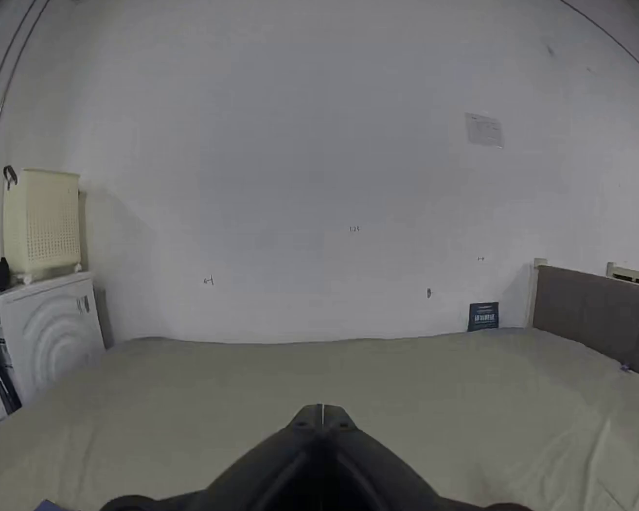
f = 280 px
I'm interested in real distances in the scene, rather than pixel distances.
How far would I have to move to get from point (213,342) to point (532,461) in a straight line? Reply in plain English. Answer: Best guess: 1170mm.
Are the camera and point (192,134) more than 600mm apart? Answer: Yes.
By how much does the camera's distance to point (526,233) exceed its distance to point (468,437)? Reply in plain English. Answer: That's about 696mm.
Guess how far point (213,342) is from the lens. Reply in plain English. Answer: Maybe 1092mm.
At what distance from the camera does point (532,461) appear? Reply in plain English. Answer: 320mm from the camera.
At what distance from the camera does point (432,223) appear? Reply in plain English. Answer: 1136mm.
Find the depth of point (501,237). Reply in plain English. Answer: It's roughly 1137mm from the lens.
